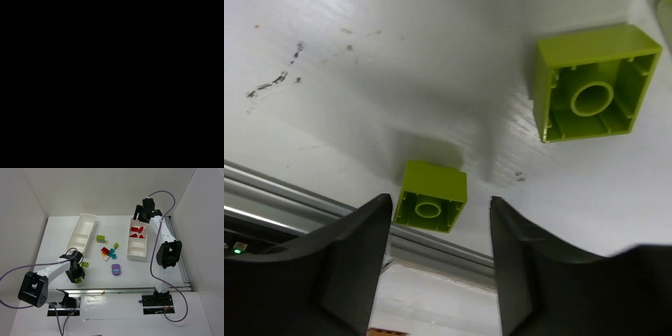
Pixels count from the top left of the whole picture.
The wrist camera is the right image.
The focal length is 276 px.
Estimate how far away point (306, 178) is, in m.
0.158
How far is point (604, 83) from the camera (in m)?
0.088
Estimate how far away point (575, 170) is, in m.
0.147
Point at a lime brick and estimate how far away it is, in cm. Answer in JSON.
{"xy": [432, 197], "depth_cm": 13.8}
